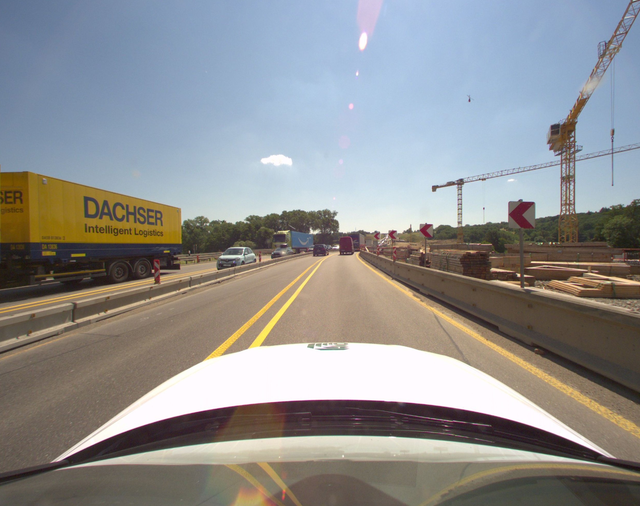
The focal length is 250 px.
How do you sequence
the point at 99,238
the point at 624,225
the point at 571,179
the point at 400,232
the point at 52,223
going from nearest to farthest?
the point at 52,223
the point at 99,238
the point at 400,232
the point at 571,179
the point at 624,225

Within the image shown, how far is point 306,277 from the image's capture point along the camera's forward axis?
12.6 metres

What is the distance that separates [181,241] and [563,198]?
68568 millimetres

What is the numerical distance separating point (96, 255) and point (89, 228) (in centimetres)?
108

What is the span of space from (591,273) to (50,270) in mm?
24206

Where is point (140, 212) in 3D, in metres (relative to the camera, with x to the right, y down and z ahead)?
(-8.87, -1.96, 12.49)

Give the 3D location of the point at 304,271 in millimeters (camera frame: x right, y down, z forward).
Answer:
(-926, 1113, 15364)

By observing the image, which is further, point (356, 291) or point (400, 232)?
point (400, 232)

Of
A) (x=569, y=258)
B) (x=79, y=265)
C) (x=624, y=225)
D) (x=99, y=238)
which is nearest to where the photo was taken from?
(x=79, y=265)

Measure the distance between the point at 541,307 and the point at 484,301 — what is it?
1.37 meters

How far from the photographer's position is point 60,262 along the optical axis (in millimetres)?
9570

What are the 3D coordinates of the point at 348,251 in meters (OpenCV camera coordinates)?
(4.21, -0.27, 36.03)

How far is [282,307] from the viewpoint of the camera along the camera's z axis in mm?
6526

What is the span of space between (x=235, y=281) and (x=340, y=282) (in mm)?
4825

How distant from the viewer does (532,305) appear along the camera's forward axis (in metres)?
3.84

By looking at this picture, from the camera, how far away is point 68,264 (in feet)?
30.8

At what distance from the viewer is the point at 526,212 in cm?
457

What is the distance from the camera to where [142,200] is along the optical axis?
41.3ft

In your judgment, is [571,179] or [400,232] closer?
[400,232]

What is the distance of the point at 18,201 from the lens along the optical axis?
25.2 feet

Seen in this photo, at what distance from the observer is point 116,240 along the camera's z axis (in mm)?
11082

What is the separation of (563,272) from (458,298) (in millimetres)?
12756

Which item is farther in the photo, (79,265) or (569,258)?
(569,258)
